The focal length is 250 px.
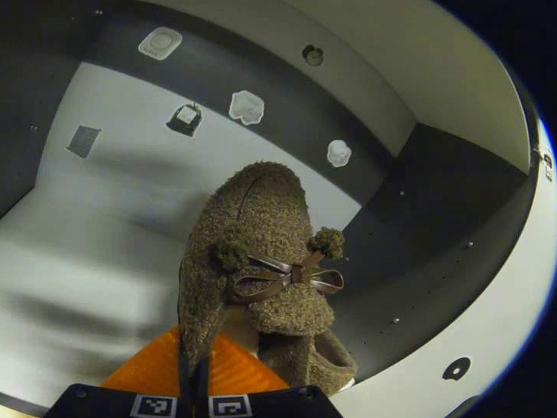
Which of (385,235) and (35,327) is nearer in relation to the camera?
(35,327)

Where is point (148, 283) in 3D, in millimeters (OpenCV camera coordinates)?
(-136, 93, 228)

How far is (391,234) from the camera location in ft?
1.190

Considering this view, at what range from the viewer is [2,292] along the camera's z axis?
88mm

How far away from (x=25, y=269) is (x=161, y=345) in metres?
0.164

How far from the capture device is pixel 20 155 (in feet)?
0.423

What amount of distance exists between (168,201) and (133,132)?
10.9 centimetres

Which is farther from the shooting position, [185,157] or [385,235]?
[385,235]

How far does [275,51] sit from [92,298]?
0.363 metres

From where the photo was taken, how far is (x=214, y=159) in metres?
0.286

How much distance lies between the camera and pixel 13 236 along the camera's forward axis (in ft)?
0.415

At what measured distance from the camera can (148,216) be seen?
0.285 meters

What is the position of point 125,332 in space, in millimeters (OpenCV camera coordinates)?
(-125, 126, 158)

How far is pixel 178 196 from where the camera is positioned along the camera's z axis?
0.953 feet

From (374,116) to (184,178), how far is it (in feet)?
1.002

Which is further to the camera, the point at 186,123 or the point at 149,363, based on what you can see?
the point at 186,123

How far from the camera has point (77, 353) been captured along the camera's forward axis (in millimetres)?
108
